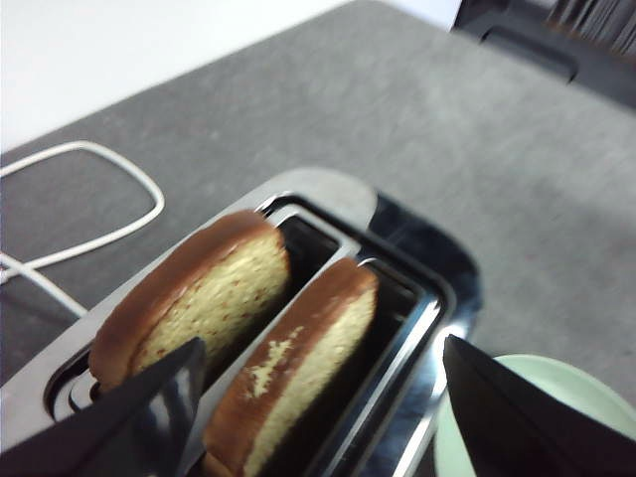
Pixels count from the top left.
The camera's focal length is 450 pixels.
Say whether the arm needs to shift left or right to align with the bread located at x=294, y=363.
Left.
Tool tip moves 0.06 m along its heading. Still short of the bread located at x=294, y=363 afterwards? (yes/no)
No.
